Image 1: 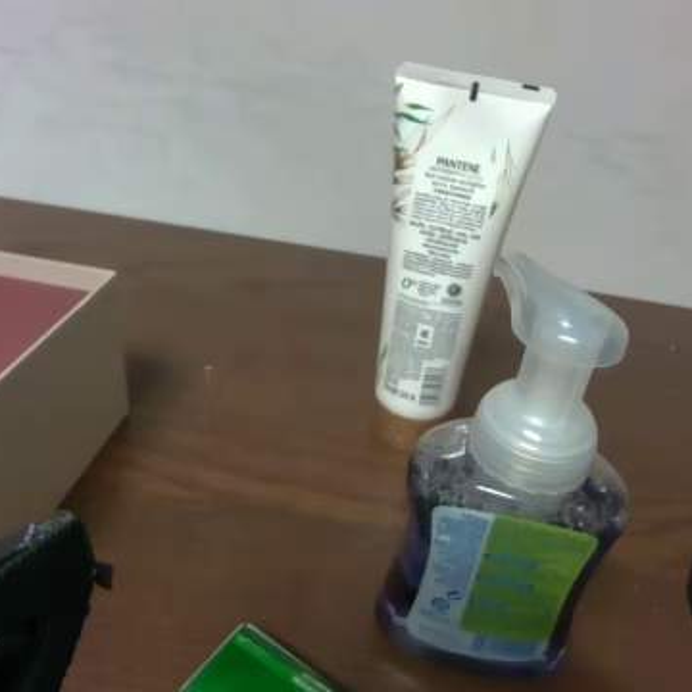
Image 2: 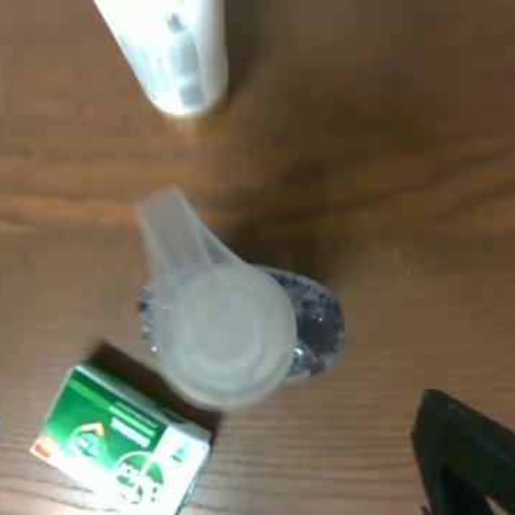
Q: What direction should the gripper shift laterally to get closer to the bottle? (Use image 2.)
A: left
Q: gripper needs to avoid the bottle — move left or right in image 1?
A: left
